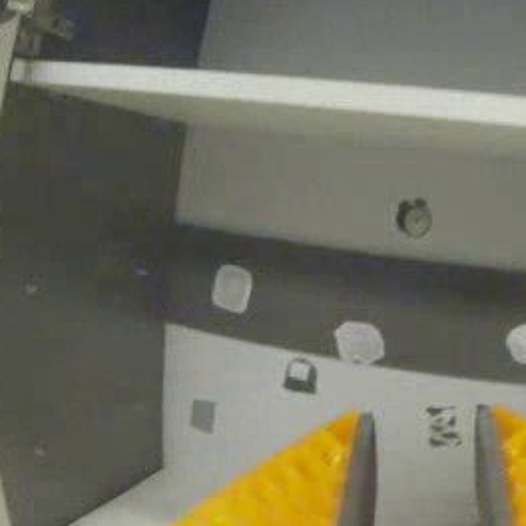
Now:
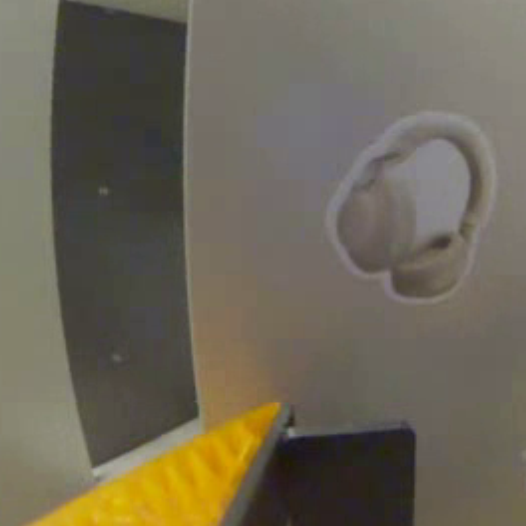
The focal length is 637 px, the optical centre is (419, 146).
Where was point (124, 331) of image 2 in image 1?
[44, 429]
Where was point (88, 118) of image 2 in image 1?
[22, 211]
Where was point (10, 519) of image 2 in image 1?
out of view
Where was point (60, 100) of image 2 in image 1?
out of view
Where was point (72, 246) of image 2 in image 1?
out of view
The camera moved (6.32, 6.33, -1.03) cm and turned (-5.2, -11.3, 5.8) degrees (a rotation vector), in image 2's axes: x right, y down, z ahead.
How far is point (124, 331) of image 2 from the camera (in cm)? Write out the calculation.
Match in image 1: (44, 429)
Lens distortion: too large to triangulate
Depth by eye ≈ 48.4 cm
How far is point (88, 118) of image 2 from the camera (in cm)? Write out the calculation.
Match in image 1: (22, 211)
Lens distortion: too large to triangulate
Depth by eye ≈ 45.0 cm
